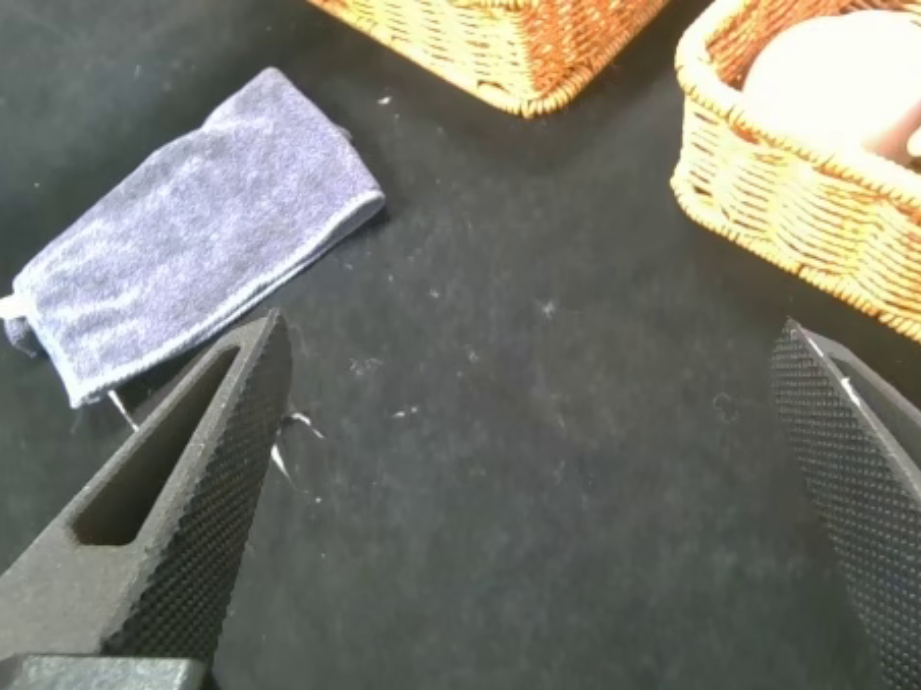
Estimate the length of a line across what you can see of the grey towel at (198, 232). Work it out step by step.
True size: about 17.0 cm
Endpoints: (46, 347), (337, 129)
Size in pixels = sqrt((337 - 46)^2 + (347 - 129)^2) = 364 px
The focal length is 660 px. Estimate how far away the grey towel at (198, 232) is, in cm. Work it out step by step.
Distance = focal length * true size / size in pixels = 660 * 17.0 / 364 = 30.8 cm
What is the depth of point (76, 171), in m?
0.386
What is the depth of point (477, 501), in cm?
25.0
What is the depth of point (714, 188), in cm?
26.4
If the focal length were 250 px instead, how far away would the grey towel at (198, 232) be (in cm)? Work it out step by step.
Distance = focal length * true size / size in pixels = 250 * 17.0 / 364 = 11.7 cm
